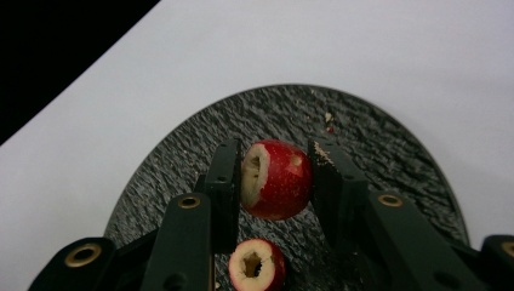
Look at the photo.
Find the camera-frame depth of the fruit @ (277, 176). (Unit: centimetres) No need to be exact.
9 centimetres
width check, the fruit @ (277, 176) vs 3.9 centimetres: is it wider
No
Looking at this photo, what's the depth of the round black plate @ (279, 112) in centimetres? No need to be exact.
19 centimetres
